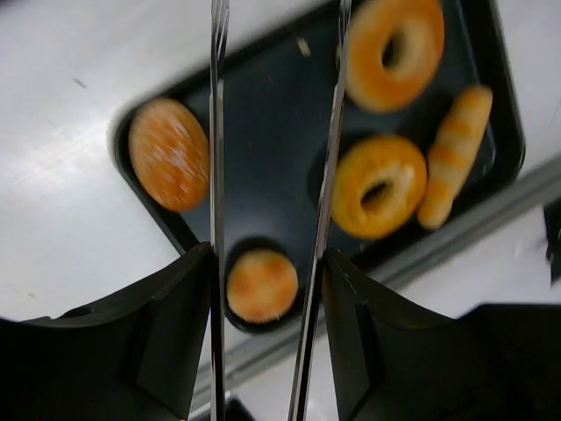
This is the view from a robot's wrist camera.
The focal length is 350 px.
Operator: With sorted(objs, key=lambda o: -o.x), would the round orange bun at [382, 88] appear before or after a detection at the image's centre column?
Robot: Before.
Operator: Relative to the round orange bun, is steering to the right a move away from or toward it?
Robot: Toward.
